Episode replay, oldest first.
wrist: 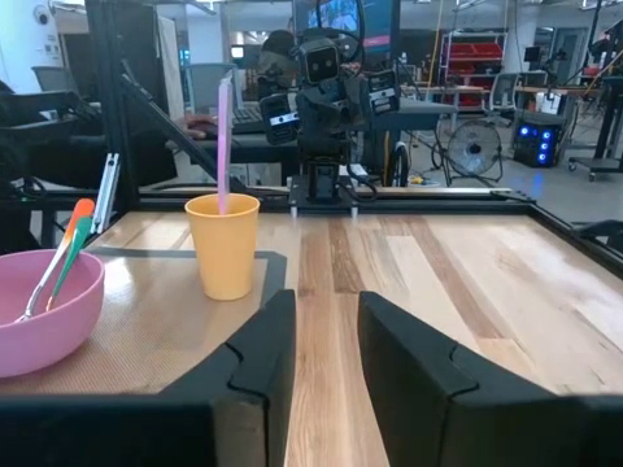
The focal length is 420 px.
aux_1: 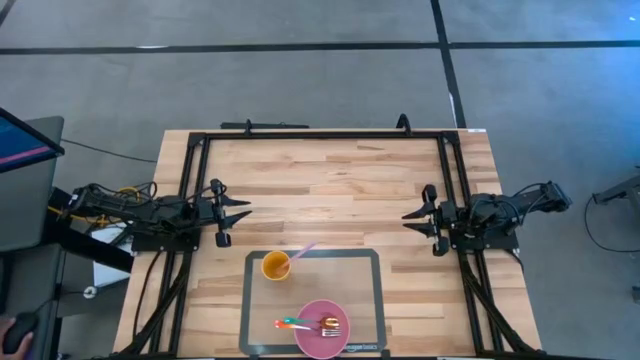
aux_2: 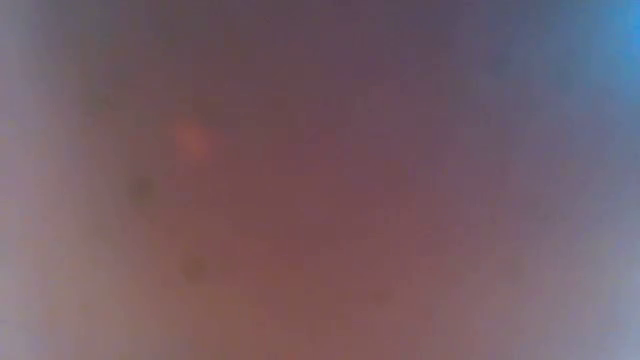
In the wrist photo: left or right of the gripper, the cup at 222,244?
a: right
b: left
b

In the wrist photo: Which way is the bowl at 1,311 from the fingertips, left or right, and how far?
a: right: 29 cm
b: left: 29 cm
b

